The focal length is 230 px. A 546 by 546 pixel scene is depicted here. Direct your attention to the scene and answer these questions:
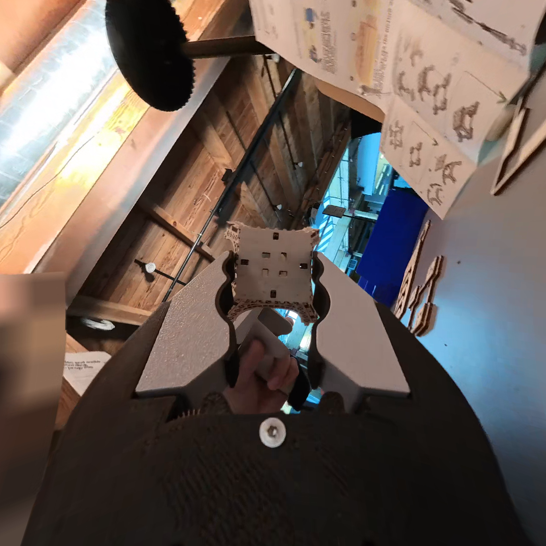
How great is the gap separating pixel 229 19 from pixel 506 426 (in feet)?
11.162

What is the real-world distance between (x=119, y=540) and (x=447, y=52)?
344 millimetres

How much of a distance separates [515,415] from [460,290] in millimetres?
102

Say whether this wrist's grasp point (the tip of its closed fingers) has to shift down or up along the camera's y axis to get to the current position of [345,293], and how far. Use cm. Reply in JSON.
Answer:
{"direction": "down", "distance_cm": 2.3}

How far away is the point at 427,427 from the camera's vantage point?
5.4 cm

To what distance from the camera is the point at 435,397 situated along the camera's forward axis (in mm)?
60

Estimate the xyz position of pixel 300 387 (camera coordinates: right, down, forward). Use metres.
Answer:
(0.031, 0.130, 0.261)

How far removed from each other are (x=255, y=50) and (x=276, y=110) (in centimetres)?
340.0

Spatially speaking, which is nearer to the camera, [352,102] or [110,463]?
[110,463]

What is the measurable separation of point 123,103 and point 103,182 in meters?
0.637

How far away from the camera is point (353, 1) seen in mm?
294

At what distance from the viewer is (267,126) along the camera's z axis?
11.778ft

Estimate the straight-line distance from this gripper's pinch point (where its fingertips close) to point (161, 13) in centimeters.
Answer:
136.2

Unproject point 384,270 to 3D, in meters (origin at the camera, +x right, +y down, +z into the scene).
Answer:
(0.263, -0.006, 0.540)

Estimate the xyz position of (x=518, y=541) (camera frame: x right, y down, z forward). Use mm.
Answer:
(42, 46, 39)

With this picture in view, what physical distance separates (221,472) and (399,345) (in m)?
0.061

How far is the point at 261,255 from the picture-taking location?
141mm

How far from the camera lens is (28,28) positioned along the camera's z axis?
1627mm

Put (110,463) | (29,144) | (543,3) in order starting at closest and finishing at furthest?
(110,463) < (543,3) < (29,144)

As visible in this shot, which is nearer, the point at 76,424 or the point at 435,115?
the point at 76,424

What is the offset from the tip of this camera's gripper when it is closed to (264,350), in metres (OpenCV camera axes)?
(-0.008, 0.089, 0.068)

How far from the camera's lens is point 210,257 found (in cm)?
380.3

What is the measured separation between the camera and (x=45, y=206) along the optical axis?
5.091 feet

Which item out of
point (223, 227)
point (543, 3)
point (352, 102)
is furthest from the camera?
point (223, 227)

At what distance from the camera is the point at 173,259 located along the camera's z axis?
3.400m

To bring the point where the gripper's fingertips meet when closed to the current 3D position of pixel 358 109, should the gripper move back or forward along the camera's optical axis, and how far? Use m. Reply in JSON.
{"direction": "forward", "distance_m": 0.254}

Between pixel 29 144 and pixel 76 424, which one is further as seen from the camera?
pixel 29 144
